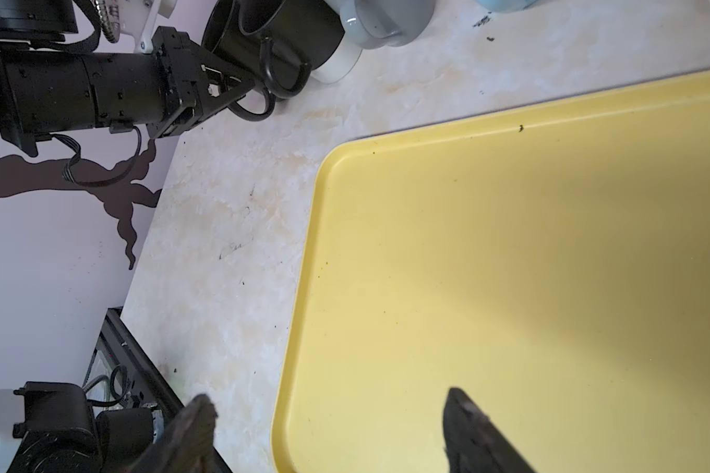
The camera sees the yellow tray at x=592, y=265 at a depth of 19.0 cm.
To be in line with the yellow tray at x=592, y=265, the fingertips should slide 14.3 cm right.
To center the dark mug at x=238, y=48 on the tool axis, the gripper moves 9.4 cm left and 6.9 cm up.
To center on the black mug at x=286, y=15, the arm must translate left.
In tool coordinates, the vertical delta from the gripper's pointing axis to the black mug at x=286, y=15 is 9.5 cm up.
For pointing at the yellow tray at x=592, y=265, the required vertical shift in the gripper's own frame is down.
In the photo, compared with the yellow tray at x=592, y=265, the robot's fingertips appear lower.
